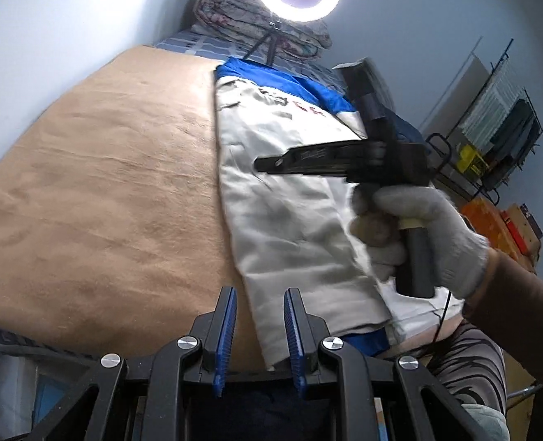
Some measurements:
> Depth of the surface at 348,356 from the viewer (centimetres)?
6.8 centimetres
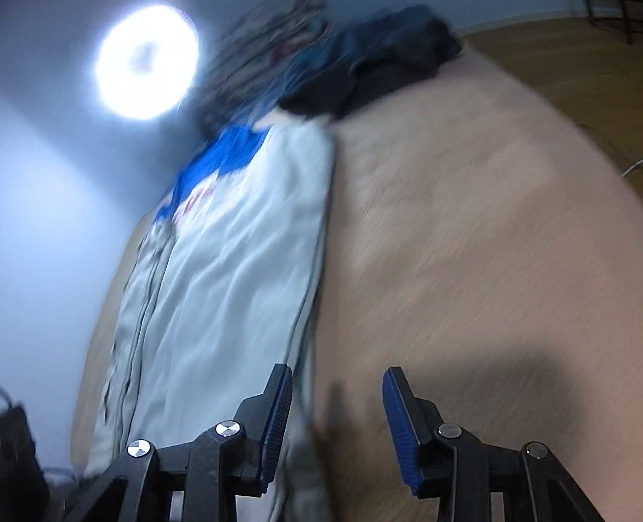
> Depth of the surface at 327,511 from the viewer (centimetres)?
11.7 centimetres
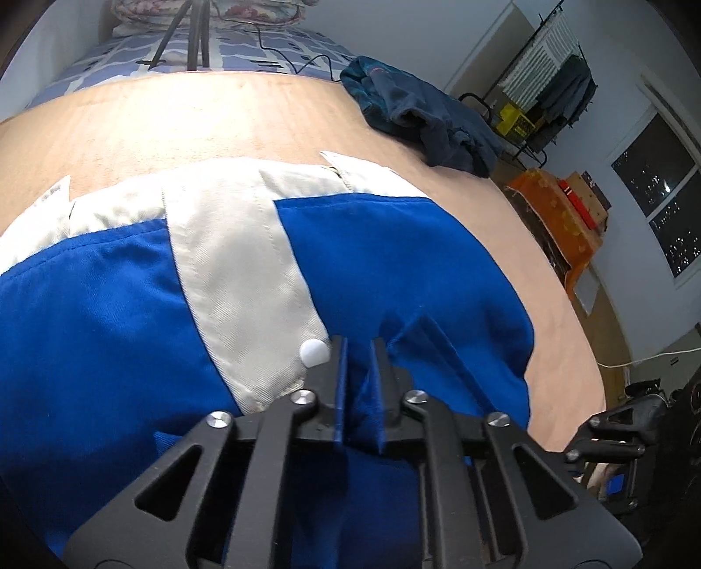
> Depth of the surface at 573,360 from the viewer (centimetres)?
32.4 centimetres
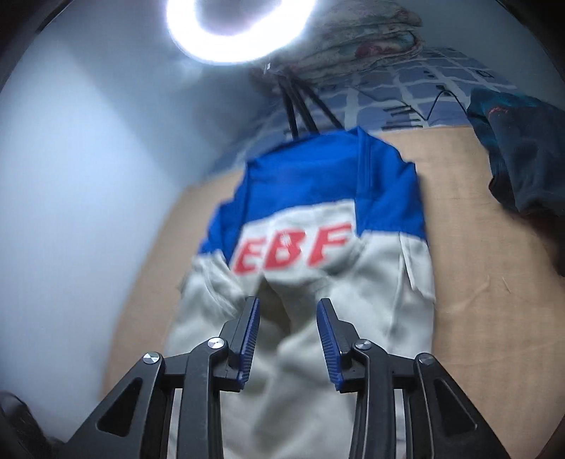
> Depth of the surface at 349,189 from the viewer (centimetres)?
25.1 centimetres
